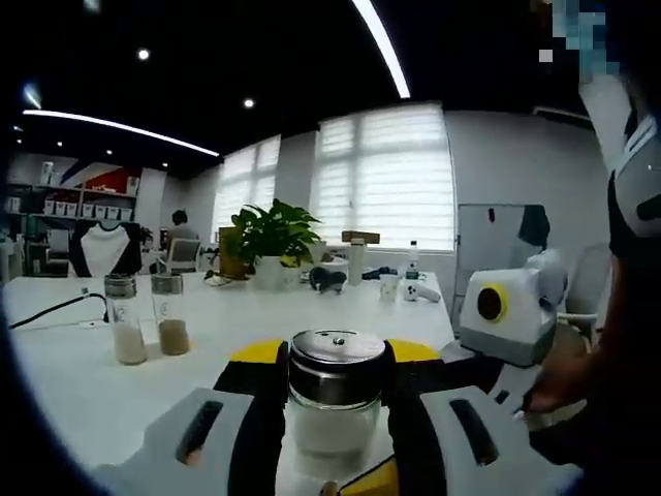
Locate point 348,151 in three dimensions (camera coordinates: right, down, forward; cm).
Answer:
(13.8, -118.4, 252.7)

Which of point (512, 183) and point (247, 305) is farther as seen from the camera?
point (512, 183)

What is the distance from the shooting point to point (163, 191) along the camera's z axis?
148.18 inches

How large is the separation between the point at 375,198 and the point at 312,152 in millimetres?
1119

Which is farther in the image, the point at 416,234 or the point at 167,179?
the point at 167,179

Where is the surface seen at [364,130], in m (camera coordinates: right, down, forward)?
(0.333, -1.449, 2.437)

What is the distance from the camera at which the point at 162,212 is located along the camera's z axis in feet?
12.315

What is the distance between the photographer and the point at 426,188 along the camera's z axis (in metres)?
2.112

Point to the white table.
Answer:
[63,314]

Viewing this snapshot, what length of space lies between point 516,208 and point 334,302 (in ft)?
6.126

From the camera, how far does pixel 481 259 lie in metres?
1.580

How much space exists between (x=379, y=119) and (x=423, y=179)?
3.225ft

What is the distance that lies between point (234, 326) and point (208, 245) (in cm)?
413.0

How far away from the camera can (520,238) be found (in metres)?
1.409

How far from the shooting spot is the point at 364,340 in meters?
0.099

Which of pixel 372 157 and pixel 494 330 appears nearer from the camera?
pixel 494 330

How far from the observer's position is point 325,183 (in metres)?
2.648

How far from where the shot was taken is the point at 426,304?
25.83 inches
